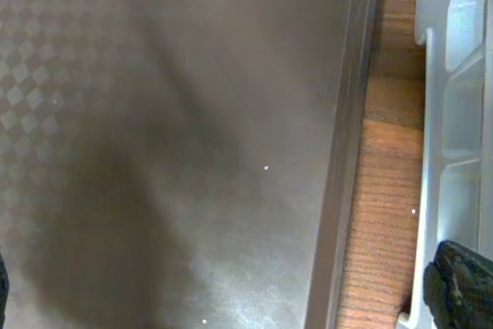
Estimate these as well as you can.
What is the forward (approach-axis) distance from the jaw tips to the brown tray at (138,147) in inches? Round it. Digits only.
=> 7
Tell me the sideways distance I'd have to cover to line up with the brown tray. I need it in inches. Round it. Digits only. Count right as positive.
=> -2
